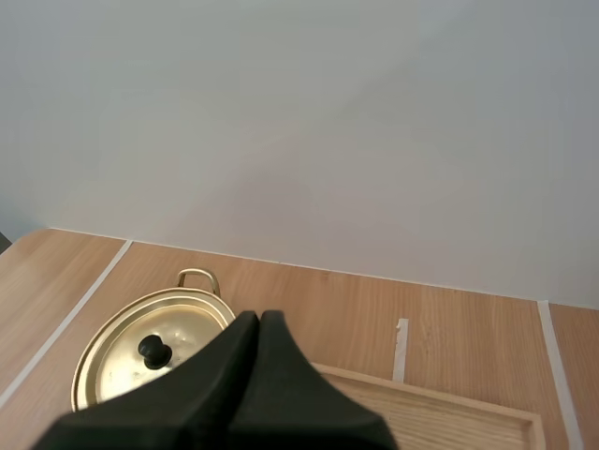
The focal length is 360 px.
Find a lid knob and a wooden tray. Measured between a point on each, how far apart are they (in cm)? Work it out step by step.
Lid knob: pixel (156, 353), depth ≈ 34.7 cm
Wooden tray: pixel (425, 419), depth ≈ 35.9 cm
Offset in the image plane ≈ 27.2 cm
Depth offset = 35.9 − 34.7 = 1.2 cm
Distance = √(offset in the image plane² + depth offset²) = √(27.2² + 1.2²) = 27.2 cm
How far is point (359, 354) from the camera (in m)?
0.425
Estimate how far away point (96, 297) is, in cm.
53.0
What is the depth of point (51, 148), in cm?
50.1
